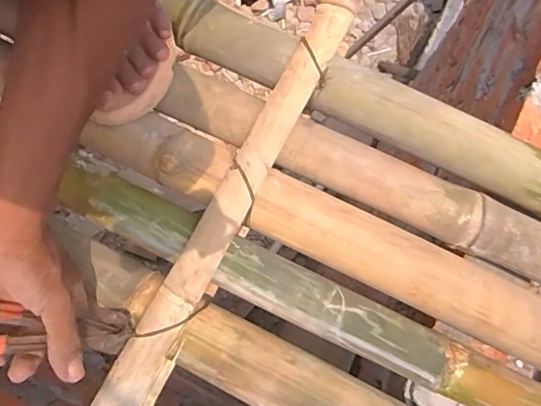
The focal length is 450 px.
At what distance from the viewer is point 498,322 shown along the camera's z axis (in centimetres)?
40.7

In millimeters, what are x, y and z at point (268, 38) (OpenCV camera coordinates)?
(-2, -169, 448)

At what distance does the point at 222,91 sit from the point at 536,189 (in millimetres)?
330

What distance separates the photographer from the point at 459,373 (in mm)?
408

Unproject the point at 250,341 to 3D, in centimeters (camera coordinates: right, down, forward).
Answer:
(-1.8, 12.5, 41.7)

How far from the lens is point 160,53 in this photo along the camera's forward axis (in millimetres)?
427

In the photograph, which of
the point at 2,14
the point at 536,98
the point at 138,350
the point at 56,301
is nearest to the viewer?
the point at 56,301

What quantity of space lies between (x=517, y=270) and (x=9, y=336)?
0.451 meters

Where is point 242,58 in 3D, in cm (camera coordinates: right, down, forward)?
(-2.8, -14.8, 45.0)

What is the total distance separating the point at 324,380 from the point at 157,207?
0.224 meters

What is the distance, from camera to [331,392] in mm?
409

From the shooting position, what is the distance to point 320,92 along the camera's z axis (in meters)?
0.450

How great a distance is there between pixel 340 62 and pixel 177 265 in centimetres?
25.4

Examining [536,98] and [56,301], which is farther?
[536,98]

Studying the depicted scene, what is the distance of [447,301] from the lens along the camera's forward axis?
0.413 meters

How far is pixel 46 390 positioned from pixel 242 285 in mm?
380

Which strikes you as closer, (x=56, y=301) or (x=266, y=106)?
(x=56, y=301)

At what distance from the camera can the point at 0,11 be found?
1.517ft

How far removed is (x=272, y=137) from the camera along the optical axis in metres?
0.431

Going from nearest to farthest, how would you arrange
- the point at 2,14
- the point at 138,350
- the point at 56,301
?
the point at 56,301 → the point at 138,350 → the point at 2,14

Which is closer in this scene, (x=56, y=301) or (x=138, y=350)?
(x=56, y=301)

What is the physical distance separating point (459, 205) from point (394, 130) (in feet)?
0.318

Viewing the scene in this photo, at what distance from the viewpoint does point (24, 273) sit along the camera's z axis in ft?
1.059
